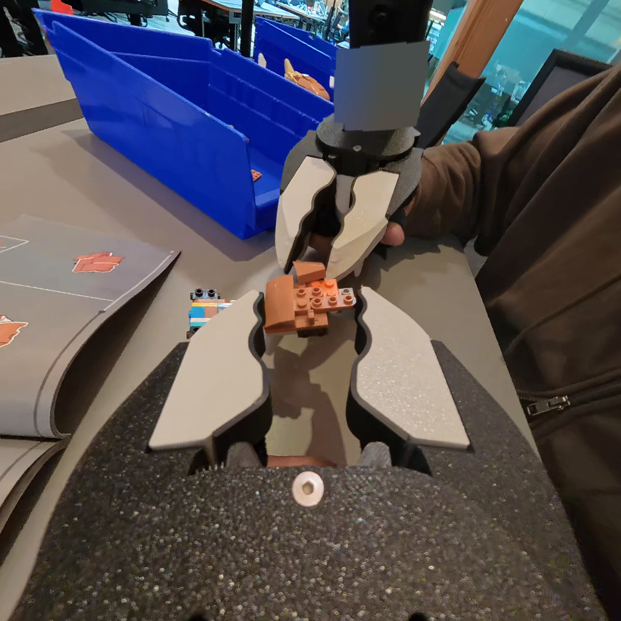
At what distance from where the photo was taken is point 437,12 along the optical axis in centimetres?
431.8

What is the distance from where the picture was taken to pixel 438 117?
878mm

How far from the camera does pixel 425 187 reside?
0.303 metres

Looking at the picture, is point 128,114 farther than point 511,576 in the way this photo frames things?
Yes

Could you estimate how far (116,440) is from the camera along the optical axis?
0.204 feet

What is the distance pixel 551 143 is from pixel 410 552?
0.375 meters

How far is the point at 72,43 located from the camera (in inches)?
9.71

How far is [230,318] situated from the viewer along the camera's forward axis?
105 millimetres

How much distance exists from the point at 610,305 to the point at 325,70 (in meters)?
0.730

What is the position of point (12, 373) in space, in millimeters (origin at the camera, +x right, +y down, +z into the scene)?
(-135, 29, 119)

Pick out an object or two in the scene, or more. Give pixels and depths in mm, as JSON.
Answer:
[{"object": "multicoloured sub-build", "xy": [204, 309], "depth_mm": 173}, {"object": "grey table", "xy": [133, 218], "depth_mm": 257}, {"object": "open instruction booklet", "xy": [66, 302], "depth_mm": 153}, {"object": "curved brick", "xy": [309, 270], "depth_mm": 145}]

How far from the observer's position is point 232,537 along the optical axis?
44 millimetres

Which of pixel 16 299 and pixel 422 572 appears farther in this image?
pixel 16 299

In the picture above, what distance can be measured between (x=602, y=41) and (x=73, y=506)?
499.3cm

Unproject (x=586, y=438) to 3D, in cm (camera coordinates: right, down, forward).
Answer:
(19.9, 9.3, 18.8)

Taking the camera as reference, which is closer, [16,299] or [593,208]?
[16,299]

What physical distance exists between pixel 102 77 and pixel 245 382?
0.352m

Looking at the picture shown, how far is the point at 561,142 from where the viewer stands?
25.5 cm
